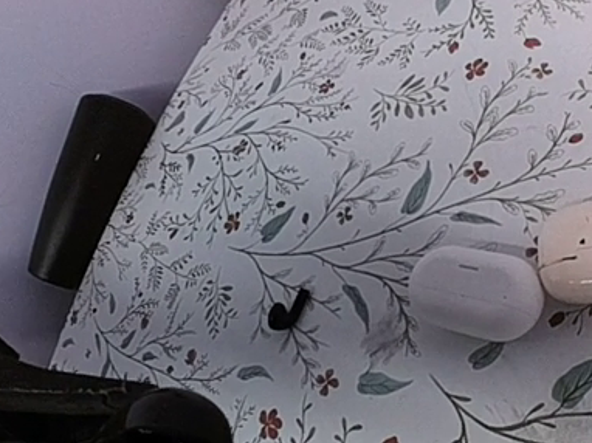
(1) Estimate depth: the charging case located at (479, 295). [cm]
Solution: about 22.5 cm
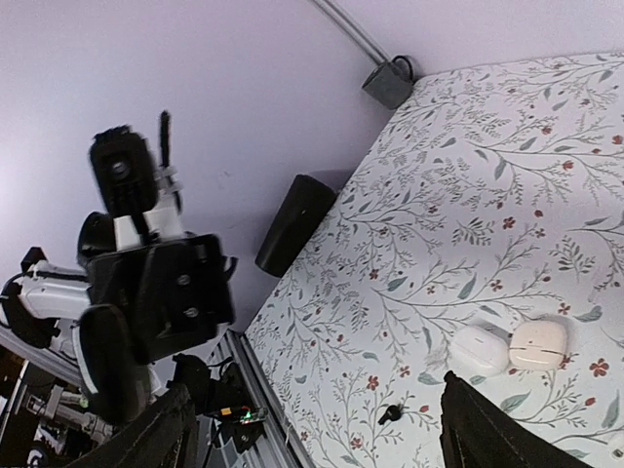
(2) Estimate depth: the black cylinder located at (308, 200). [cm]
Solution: about 65.7 cm
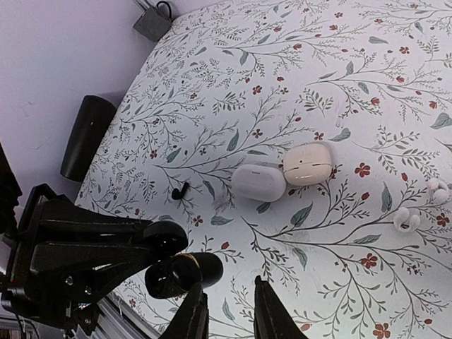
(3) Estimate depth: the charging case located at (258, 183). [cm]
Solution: about 26.3 cm
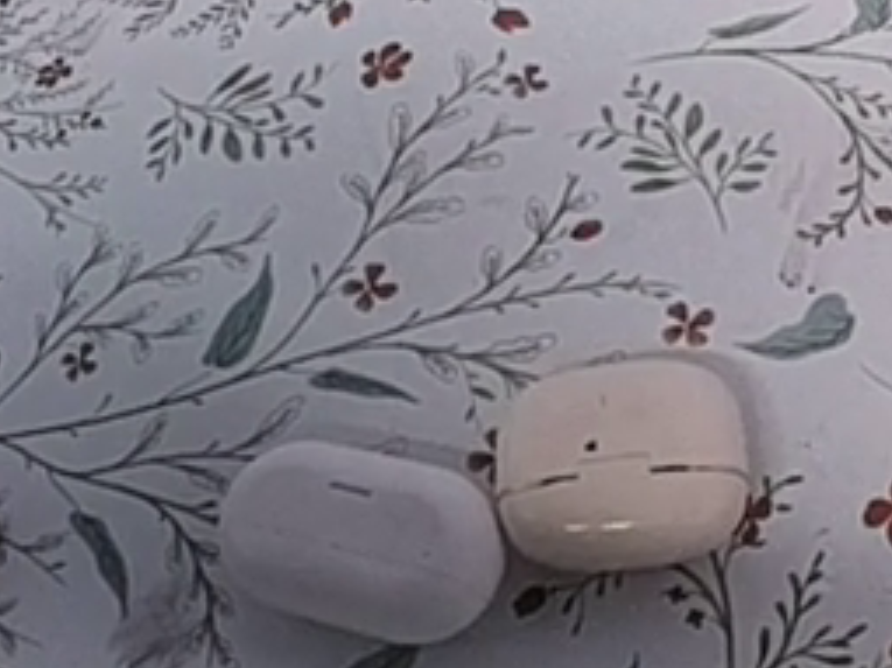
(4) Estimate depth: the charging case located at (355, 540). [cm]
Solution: about 25.2 cm
